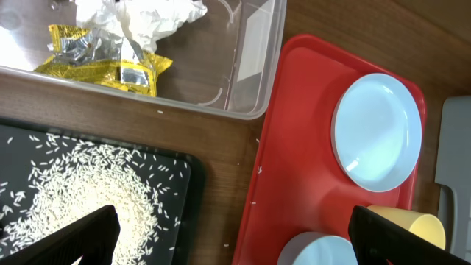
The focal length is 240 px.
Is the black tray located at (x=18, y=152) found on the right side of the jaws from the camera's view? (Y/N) N
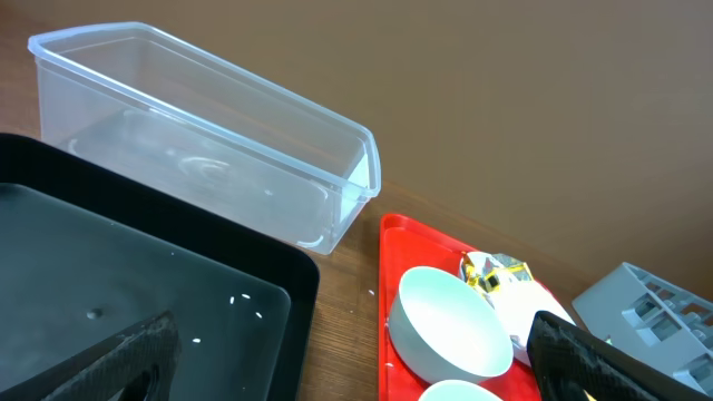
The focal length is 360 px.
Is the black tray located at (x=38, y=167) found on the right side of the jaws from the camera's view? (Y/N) N
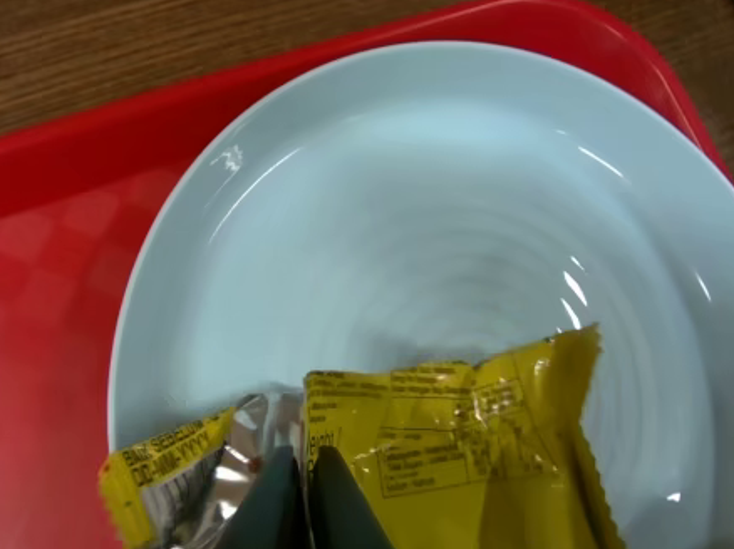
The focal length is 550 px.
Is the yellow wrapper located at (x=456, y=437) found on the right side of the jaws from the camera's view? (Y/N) Y
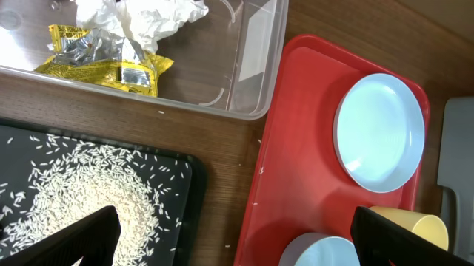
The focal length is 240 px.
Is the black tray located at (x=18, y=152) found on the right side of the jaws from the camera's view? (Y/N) N
